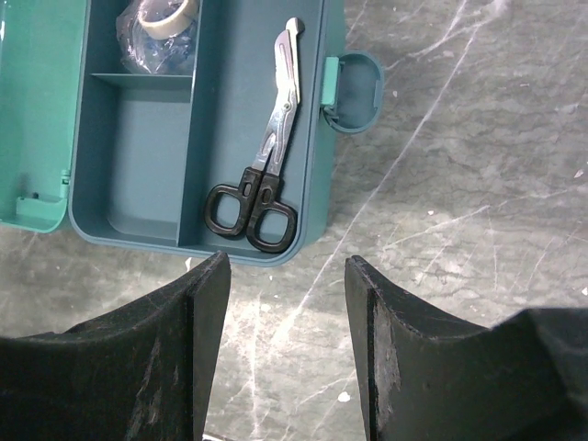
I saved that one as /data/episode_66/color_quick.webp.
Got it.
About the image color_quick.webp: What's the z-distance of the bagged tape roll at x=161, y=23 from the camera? 22.4 cm
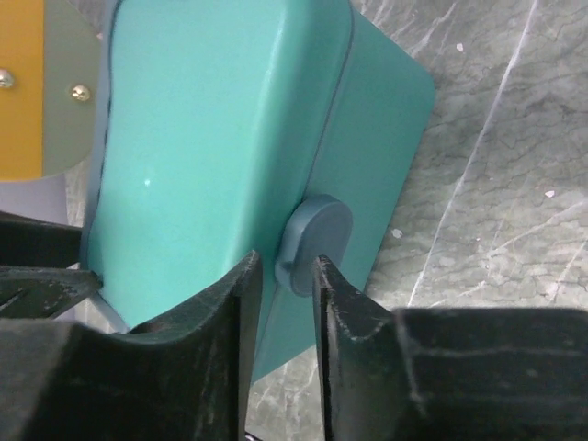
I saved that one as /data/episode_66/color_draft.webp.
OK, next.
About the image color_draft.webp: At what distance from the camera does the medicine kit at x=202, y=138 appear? 15.5 cm
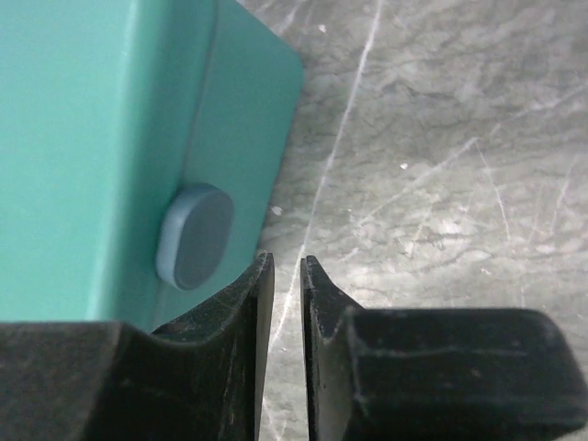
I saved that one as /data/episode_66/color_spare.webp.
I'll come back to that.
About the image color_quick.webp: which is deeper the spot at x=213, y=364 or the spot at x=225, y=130 the spot at x=225, y=130
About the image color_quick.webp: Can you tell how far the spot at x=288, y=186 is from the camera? 22.8 cm
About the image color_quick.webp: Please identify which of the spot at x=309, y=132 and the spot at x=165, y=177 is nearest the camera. the spot at x=309, y=132
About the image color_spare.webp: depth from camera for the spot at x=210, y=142 16.3 cm
